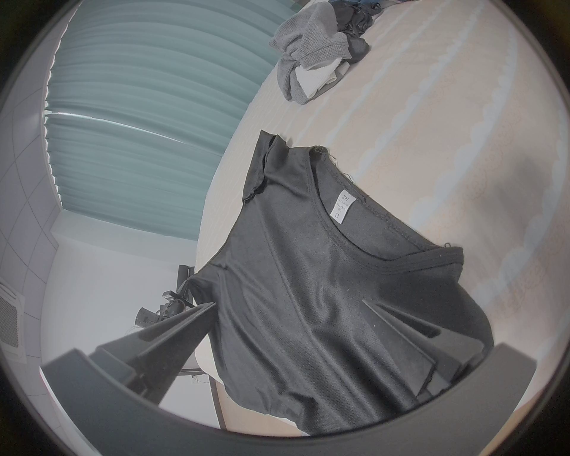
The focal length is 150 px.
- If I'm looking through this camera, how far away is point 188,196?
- 172.2 cm
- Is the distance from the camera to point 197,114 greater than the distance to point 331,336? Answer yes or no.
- Yes
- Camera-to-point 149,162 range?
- 123.1 cm
